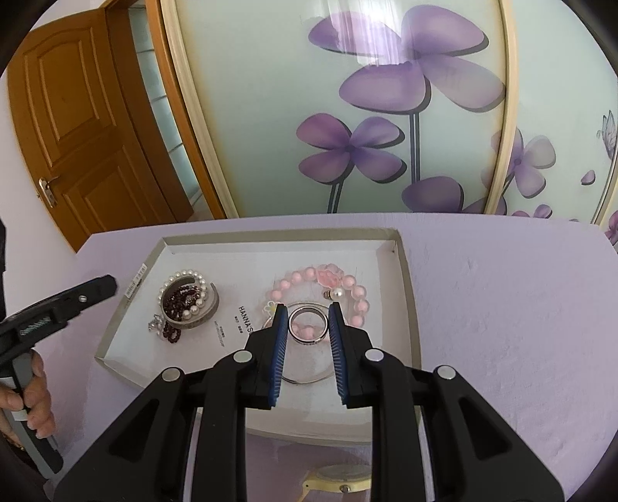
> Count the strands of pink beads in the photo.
There is one strand of pink beads.
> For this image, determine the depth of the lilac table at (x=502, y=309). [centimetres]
Approximately 16.4 centimeters
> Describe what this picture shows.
A black two-fingered gripper reaches over a shallow white tray of jewellery on a lilac surface, with a hand holding another black device at the left and a wooden door and flower-patterned glass panels behind.
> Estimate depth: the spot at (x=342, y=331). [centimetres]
Approximately 9.3 centimeters
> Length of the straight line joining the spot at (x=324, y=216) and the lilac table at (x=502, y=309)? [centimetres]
Approximately 23.5 centimeters
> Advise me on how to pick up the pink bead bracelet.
Grip it lightly by a few beads and lift it slowly, so the string isn't strained and it doesn't snag on the rings beside it.
